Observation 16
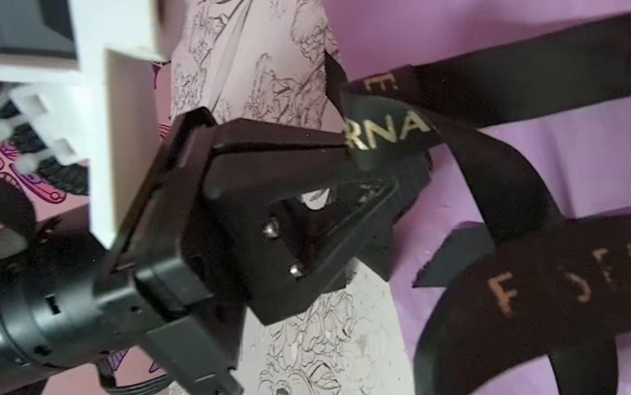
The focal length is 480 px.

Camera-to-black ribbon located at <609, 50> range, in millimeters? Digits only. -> 130
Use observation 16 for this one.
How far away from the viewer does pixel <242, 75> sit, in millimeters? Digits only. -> 545
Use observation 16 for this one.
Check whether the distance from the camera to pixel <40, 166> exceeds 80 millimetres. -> yes
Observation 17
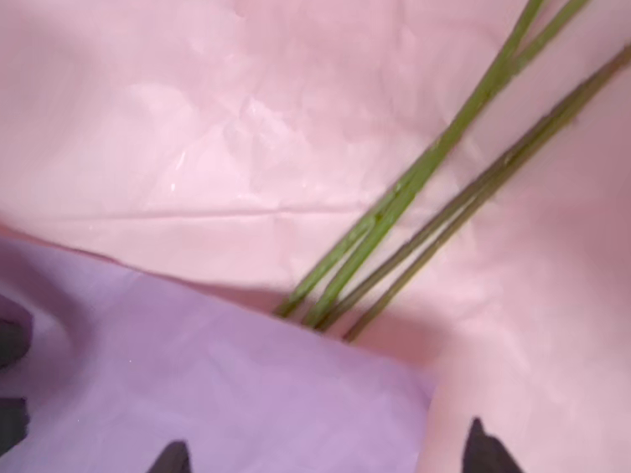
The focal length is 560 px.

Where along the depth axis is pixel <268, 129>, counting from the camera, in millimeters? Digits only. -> 230
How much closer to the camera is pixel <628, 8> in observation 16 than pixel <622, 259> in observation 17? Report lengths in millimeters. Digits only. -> 73
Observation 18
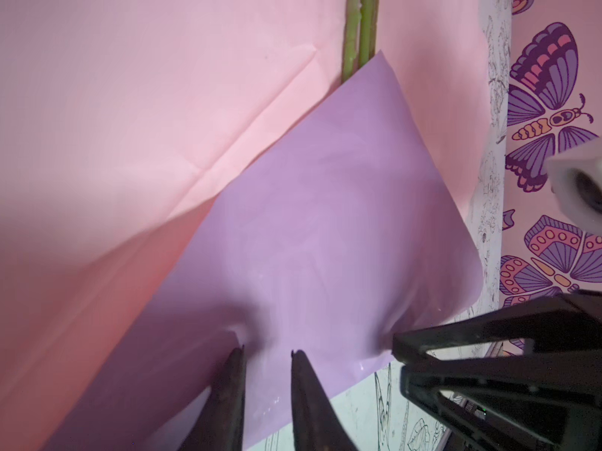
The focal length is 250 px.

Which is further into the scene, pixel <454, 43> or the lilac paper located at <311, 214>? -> pixel <454, 43>
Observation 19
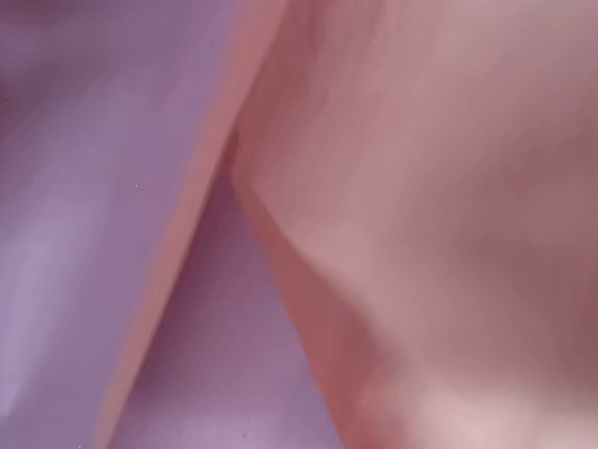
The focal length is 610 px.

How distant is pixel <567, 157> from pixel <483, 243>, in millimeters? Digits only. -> 31
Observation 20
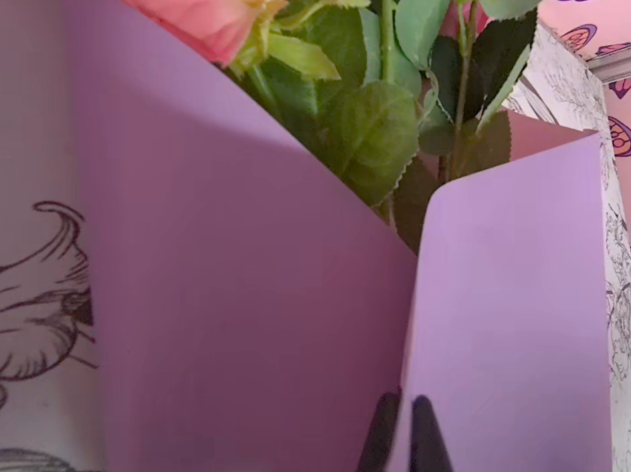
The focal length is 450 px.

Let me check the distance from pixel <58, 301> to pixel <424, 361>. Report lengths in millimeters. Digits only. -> 87
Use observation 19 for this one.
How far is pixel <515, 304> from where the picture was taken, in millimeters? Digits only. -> 167
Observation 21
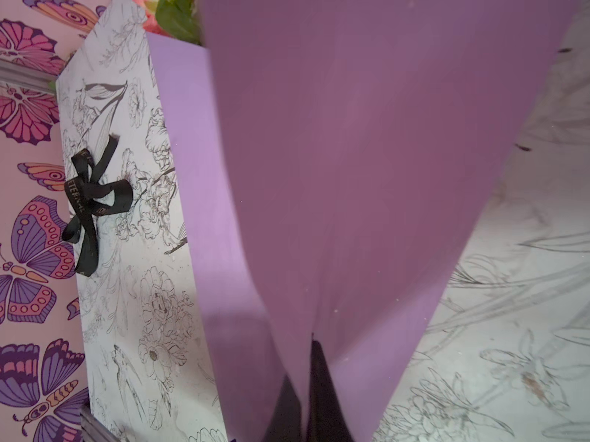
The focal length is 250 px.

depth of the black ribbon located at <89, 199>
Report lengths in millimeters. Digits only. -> 474
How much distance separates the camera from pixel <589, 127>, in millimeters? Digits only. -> 112
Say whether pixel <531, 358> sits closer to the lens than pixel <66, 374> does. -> yes
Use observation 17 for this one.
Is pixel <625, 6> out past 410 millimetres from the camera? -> no
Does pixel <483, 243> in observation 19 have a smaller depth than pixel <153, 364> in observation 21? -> yes
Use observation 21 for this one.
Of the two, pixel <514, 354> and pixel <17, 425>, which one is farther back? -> pixel <17, 425>
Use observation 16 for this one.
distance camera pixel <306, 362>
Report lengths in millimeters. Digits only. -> 398
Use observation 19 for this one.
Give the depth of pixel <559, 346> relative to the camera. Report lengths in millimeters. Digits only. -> 164
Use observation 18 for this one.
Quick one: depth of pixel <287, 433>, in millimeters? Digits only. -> 120
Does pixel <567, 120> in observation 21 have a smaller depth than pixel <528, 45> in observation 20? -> yes
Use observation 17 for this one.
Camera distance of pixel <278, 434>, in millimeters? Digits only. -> 228
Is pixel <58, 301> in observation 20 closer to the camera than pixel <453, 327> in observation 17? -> yes
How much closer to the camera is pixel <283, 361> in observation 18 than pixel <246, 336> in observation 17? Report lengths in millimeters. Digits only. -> 116
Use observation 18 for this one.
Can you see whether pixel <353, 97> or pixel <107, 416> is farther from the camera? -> pixel <353, 97>
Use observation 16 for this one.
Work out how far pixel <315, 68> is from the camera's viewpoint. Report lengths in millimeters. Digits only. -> 404
